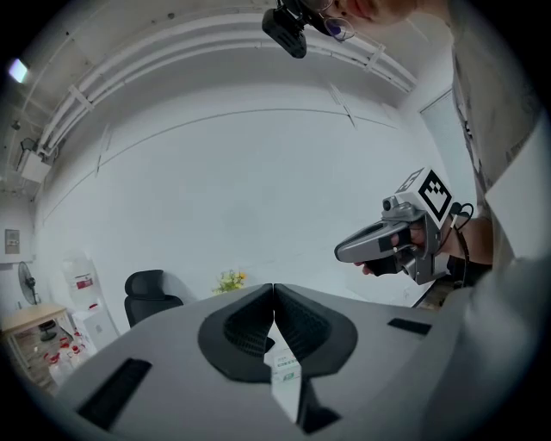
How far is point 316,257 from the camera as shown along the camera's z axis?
755mm

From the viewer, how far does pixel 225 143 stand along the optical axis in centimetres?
75.5

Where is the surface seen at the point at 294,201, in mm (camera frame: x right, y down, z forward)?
(113, -113, 776)

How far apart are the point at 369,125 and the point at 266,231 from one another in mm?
1507

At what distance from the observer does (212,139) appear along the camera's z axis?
2.445 feet

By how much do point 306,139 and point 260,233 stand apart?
74.7cm

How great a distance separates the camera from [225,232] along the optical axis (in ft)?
2.302

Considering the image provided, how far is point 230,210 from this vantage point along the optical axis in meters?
0.718

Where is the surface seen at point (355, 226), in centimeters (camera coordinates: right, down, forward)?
(56.2, 4.5, 82.0)

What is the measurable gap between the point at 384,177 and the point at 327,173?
24.61 inches

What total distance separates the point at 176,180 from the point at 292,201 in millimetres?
741

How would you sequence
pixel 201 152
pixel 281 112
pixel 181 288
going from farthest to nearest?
pixel 281 112, pixel 201 152, pixel 181 288

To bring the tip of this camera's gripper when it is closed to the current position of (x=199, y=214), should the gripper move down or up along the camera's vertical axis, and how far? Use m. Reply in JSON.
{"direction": "up", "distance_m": 0.091}

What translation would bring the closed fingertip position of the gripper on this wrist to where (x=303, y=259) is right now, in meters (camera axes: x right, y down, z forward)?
(0.159, 0.180, 0.633)

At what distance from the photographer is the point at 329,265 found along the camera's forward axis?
2.487 feet

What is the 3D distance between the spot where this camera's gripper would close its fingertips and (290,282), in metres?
0.688

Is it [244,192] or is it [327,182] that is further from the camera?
[327,182]

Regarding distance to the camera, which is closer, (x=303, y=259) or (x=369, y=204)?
(x=303, y=259)

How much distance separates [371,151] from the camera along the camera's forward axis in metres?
0.942

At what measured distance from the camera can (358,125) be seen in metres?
0.963

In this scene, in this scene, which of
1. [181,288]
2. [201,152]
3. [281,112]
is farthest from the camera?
[281,112]

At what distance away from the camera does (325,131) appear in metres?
0.881

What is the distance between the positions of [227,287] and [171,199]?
2.028ft

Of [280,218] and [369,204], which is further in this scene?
[369,204]

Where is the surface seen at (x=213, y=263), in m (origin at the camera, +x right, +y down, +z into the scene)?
(-0.351, 0.246, 0.673)

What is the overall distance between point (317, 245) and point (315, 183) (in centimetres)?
39.3

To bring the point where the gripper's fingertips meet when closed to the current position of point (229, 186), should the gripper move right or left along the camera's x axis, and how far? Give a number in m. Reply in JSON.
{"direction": "left", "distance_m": 0.279}
